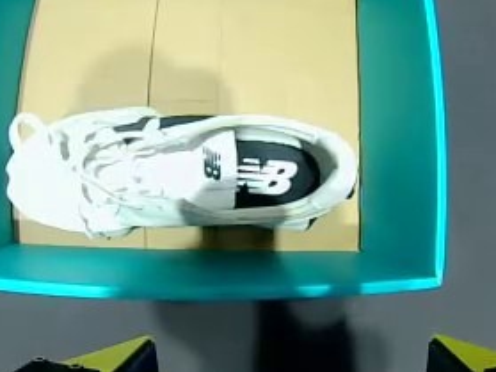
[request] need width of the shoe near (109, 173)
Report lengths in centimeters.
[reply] 7.3 cm
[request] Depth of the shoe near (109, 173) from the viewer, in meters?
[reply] 0.246 m
